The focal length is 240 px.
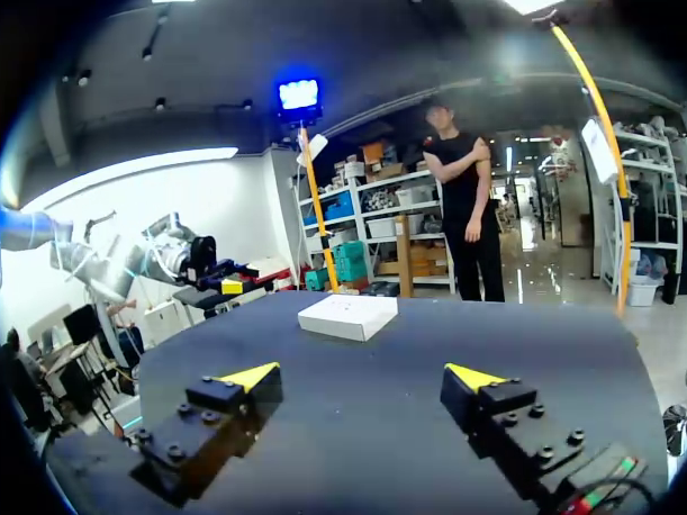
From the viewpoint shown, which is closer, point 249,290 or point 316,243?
point 249,290

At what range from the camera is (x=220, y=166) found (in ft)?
10.443

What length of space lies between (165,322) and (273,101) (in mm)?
3464

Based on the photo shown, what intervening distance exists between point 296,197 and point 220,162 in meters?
1.468

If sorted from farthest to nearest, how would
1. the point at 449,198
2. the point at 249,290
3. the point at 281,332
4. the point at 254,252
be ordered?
the point at 254,252, the point at 249,290, the point at 449,198, the point at 281,332

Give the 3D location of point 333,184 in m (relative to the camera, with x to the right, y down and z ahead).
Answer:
(-0.163, -1.115, 3.504)

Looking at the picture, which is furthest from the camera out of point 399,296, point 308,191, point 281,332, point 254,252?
point 308,191

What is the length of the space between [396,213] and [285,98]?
2037 millimetres

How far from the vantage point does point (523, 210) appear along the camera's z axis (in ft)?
13.693

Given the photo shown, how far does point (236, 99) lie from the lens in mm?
2699

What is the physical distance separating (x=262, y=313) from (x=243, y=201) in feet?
10.544

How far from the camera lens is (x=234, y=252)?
334.2cm

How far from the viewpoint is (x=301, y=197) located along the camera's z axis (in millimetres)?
4033

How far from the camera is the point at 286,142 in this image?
3858 millimetres

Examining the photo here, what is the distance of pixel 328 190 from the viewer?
3494mm

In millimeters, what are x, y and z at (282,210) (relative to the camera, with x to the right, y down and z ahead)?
(-1010, -781, 3781)

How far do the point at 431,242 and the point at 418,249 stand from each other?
0.198 meters

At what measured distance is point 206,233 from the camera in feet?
9.866

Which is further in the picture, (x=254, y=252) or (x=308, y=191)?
(x=308, y=191)

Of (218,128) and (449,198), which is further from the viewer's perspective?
(218,128)

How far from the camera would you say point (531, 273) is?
2.512m

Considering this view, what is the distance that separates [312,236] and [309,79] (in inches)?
116.43

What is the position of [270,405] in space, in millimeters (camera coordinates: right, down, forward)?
(-35, 66, 89)
